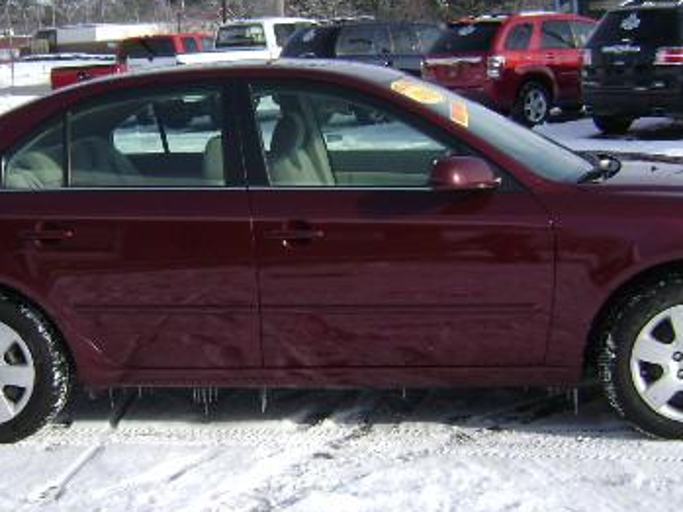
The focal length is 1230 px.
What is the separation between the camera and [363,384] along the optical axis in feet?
16.2

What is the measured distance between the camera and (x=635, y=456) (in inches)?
186

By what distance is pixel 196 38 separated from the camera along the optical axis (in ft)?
100

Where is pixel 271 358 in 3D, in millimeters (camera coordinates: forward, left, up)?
(4919, 282, -411)

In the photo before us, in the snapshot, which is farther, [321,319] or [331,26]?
[331,26]

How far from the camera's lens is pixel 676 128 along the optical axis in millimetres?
17517

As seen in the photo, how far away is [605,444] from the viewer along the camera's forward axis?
15.9 ft

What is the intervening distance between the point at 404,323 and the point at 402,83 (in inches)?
42.1

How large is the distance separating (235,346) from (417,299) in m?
0.76

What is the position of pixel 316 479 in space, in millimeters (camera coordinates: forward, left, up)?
(4570, 95, -832)

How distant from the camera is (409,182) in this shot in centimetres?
488

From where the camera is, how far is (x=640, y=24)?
15747mm

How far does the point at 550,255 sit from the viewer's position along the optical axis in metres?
4.74

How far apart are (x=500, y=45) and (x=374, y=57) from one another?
335 cm

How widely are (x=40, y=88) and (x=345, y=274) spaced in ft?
139

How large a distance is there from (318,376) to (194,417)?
76 centimetres

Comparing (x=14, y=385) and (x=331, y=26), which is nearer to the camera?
(x=14, y=385)

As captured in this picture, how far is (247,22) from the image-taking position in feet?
82.4

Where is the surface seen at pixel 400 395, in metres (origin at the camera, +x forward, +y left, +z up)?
(5.54, -0.26, -0.63)

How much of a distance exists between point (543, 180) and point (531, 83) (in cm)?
1391
